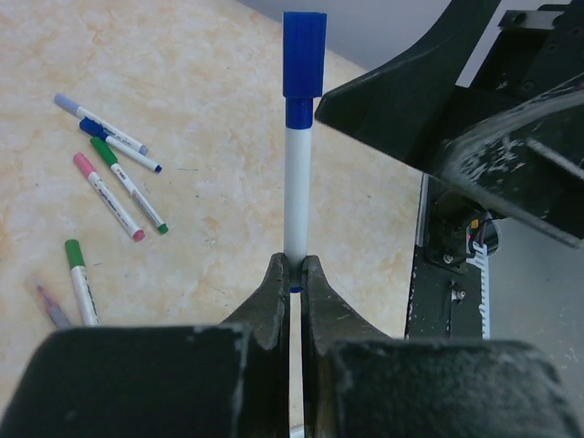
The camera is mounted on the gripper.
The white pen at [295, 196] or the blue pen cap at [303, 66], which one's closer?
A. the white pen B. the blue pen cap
B
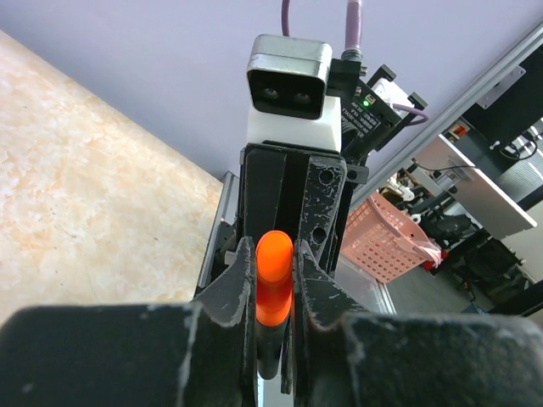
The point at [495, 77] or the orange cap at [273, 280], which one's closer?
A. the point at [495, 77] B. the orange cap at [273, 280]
B
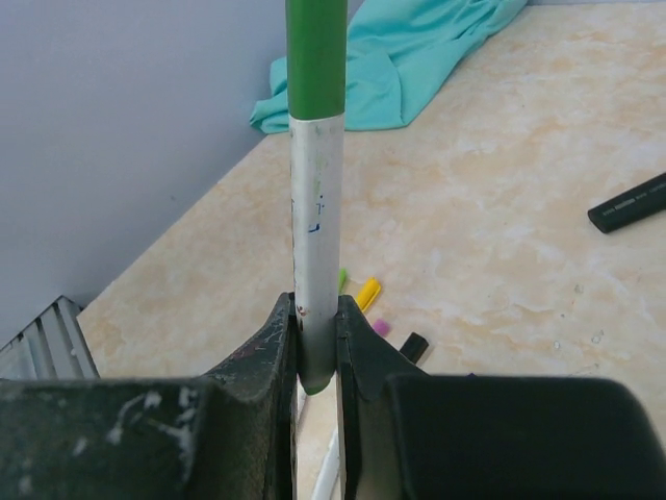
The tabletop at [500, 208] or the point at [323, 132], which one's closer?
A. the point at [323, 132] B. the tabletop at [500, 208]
A
